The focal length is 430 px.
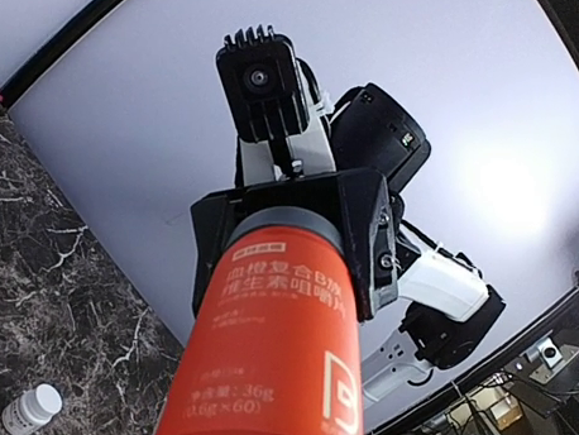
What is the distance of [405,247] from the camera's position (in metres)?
0.347

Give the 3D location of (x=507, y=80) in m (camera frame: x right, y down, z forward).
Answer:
(0.414, -0.260, 0.725)

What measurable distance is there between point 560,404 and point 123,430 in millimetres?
713

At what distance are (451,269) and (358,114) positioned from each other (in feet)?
0.691

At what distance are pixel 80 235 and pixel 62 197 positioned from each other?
0.084 metres

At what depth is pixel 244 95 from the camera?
0.650 feet

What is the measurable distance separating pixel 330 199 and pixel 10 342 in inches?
14.72

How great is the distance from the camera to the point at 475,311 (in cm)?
46.5

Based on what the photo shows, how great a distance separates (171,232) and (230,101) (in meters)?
0.598

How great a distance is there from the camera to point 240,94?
198 millimetres

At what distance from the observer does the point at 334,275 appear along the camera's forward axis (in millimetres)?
137

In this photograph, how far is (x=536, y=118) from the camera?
2.416ft

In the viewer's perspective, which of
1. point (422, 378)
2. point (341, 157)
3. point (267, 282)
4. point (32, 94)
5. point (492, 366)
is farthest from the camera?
point (492, 366)

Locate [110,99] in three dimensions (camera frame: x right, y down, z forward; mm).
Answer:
(-319, -220, 723)

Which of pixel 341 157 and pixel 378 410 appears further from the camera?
pixel 378 410

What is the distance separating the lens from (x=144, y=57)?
71.4cm

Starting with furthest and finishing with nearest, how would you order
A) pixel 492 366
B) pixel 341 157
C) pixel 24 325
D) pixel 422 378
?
1. pixel 492 366
2. pixel 422 378
3. pixel 24 325
4. pixel 341 157

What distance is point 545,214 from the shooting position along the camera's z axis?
0.769 metres

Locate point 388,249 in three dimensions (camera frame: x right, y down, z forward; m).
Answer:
(0.048, 0.015, 0.206)

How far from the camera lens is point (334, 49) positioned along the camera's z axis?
2.356ft

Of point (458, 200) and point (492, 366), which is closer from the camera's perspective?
point (458, 200)

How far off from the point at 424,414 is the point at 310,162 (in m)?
0.786
